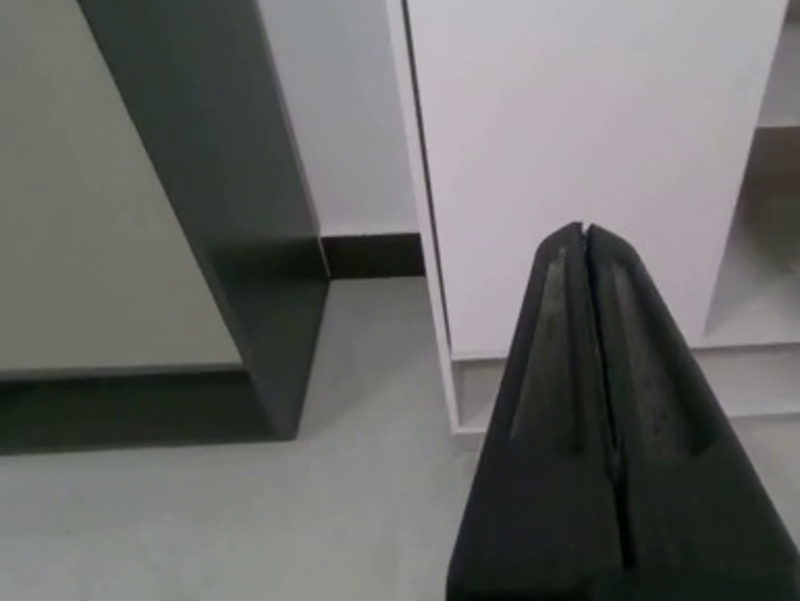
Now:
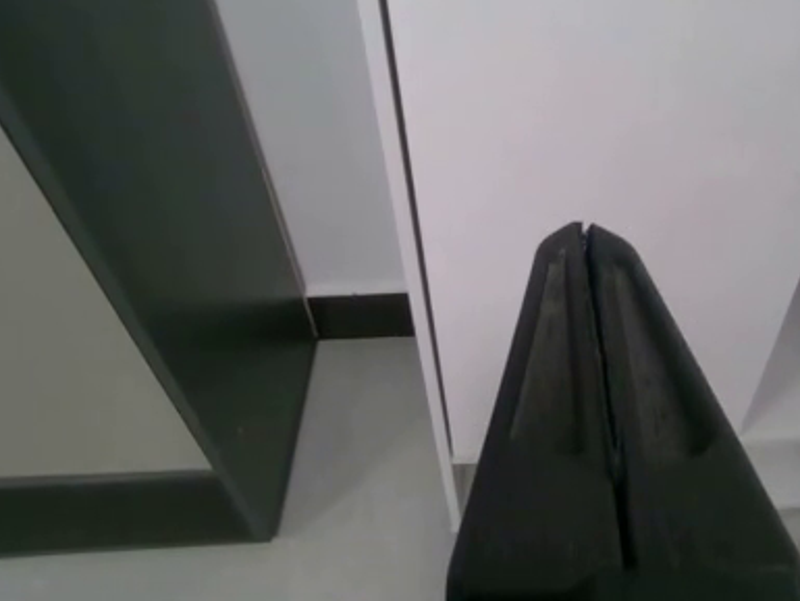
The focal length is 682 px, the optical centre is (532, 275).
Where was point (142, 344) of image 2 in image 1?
[190, 240]
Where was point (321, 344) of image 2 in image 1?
[333, 283]
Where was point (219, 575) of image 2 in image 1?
[245, 472]
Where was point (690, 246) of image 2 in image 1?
[649, 151]
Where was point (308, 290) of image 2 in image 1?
[322, 230]
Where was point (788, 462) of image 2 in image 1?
[747, 375]
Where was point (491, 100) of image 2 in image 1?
[481, 17]
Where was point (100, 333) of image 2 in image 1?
[156, 229]
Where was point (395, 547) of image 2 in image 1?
[402, 450]
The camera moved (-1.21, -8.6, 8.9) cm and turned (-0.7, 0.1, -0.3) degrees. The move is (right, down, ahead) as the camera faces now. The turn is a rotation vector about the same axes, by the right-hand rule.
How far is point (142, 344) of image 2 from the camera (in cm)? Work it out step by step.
Same point in image 1: (190, 240)
Lens distortion: small
With the camera's turn undone = (190, 240) rotated by (0.7, -0.1, 0.3) degrees = (188, 230)
Parallax in y = 230 - 344 = -114 px
Pixels from centre = 230 - 275 = -45 px
Depth = (focal length * move down - pixels from centre * move ahead) / parallax = (682 * (-8.6) - (-45) * 8.9) / (-114) = (-5865.2 - (-400.5)) / (-114) = -5464.7 / (-114) = 47.9 cm
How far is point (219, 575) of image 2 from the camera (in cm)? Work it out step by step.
Same point in image 1: (245, 472)
Lens distortion: small
With the camera's turn undone = (245, 472) rotated by (0.7, -0.1, 0.3) degrees = (244, 462)
Parallax in y = 462 - 575 = -113 px
Pixels from centre = 462 - 275 = 187 px
Depth = (focal length * move down - pixels from centre * move ahead) / parallax = (682 * (-8.6) - 187 * 8.9) / (-113) = (-5865.2 - 1664.3) / (-113) = -7529.5 / (-113) = 66.6 cm
